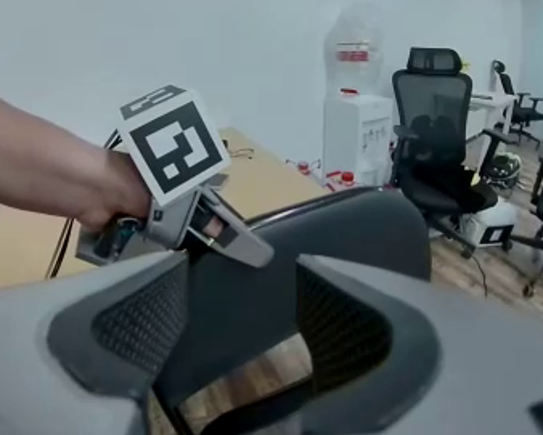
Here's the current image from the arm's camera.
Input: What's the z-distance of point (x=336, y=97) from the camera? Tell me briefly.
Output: Somewhere near 1297 mm.
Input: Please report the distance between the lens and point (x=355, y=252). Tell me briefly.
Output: Estimated at 330 mm.
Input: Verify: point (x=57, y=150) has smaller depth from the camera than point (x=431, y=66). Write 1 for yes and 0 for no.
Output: 1
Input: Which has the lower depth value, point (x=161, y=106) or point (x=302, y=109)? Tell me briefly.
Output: Point (x=161, y=106), I think.
